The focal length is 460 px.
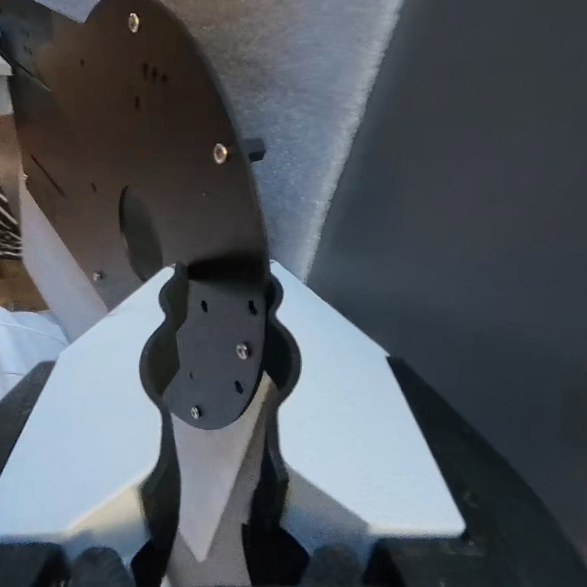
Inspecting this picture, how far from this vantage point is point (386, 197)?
122mm

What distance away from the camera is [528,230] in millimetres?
101

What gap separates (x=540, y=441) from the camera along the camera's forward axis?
0.106m

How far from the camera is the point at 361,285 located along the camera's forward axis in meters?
0.132
